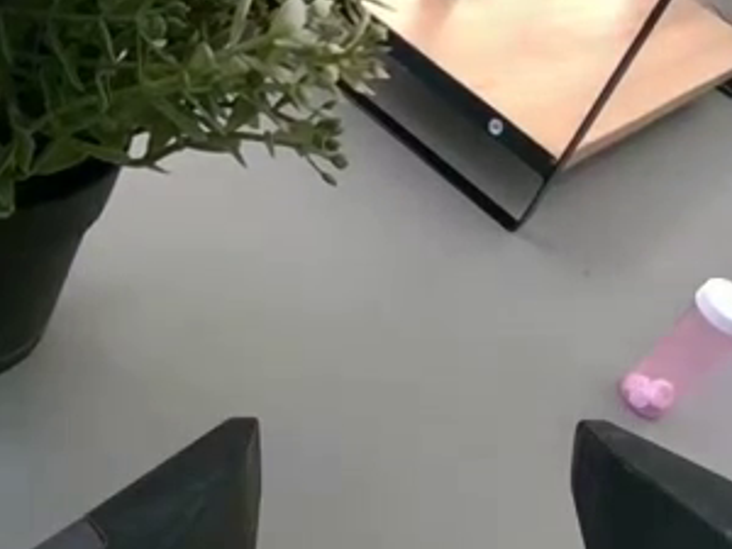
the spot at <176, 272> vs the spot at <506, 30> closest: the spot at <176, 272>
depth reading for the spot at <581, 445>: 10.3 cm
range delta the spot at <118, 250> minus the spot at <586, 484>: 19.1 cm
range to the spot at <135, 359>: 26.2 cm
sensor-to-spot at <489, 491> distance: 27.4 cm
the spot at <135, 359> to the spot at <118, 250> dist: 5.0 cm
the spot at <506, 30> distance from the spot at <581, 445>: 38.2 cm
